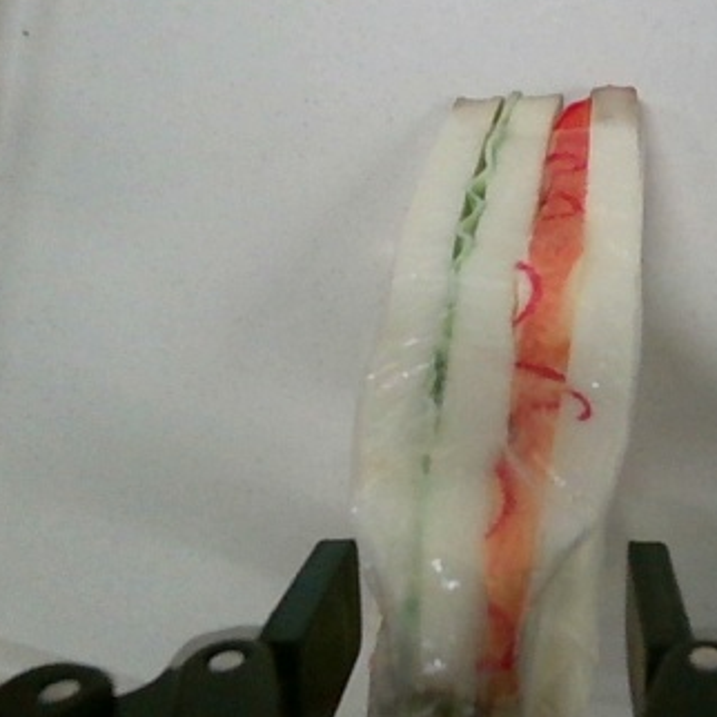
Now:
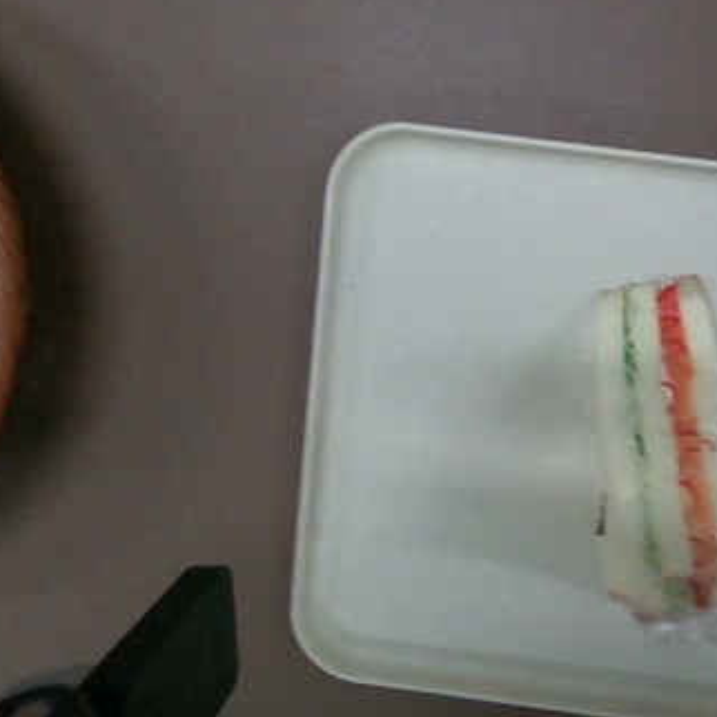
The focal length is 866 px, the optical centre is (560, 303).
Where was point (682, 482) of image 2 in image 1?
[502, 464]
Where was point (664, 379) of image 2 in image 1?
[524, 260]
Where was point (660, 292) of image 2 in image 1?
[561, 112]
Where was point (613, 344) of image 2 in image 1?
[453, 190]
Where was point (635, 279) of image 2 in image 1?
[525, 88]
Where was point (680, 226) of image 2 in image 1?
out of view
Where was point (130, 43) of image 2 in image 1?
out of view
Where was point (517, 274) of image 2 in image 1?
[314, 50]
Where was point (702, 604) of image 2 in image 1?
out of view
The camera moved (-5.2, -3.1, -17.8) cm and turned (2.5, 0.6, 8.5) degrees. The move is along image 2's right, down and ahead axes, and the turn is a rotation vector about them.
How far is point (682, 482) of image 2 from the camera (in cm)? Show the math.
In image 1: (502, 464)
Lens distortion: small
Without the rotation = (502, 464) rotated by (-2.5, -0.6, -8.5) degrees = (520, 511)
Shift in x = 520 - 682 = -162 px
Pixels from centre = 520 - 560 = -40 px
Depth = (focal length × move right - pixels from centre × move ahead) / shift = (866 × (-5.2) - (-40) × (-17.8)) / (-162) = (-4503.2 - 712) / (-162) = -5215.2 / (-162) = 32.2 cm
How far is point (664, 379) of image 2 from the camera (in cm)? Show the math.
In image 1: (524, 260)
Lens distortion: small
Without the rotation = (524, 260) rotated by (-2.5, -0.6, -8.5) degrees = (512, 304)
Shift in x = 512 - 664 = -152 px
Pixels from centre = 512 - 560 = -48 px
Depth = (focal length × move right - pixels from centre × move ahead) / shift = (866 × (-5.2) - (-48) × (-17.8)) / (-152) = (-4503.2 - 854.4) / (-152) = -5357.6 / (-152) = 35.2 cm
